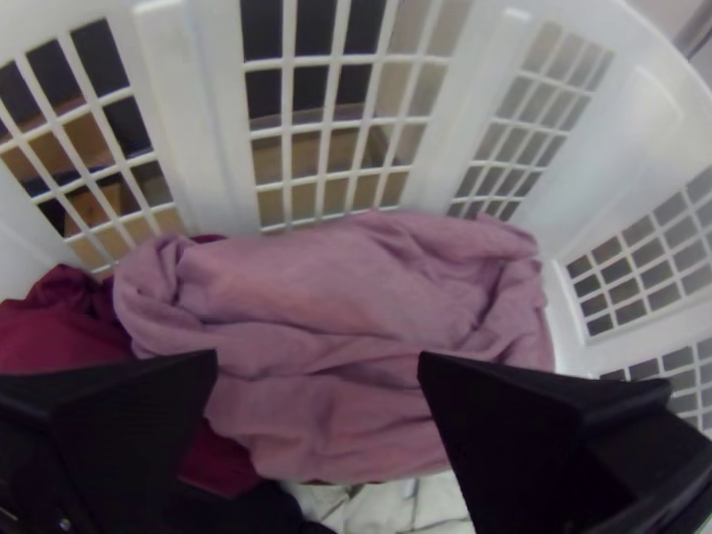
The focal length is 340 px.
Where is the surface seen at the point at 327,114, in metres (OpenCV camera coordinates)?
(-0.012, -0.075, 0.155)

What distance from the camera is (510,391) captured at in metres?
0.064

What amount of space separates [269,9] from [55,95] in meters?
0.093

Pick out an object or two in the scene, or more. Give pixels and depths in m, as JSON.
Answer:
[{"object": "white basket", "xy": [188, 119], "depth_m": 0.127}]

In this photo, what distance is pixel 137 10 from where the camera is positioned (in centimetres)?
7.3

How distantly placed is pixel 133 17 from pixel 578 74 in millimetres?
237

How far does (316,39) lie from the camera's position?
0.376 ft

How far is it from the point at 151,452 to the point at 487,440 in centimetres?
7.9

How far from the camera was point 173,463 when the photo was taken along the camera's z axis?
0.224 feet

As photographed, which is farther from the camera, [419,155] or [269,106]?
[419,155]

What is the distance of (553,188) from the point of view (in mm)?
258

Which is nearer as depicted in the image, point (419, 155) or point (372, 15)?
point (372, 15)

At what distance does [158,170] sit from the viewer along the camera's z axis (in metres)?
0.146

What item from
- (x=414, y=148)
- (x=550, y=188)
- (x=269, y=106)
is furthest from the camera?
(x=550, y=188)

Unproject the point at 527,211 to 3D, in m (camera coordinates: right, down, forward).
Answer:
(0.160, -0.051, 0.286)

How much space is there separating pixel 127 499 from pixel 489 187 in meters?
0.284

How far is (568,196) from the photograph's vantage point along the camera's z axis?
259 millimetres

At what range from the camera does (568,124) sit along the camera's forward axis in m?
0.200
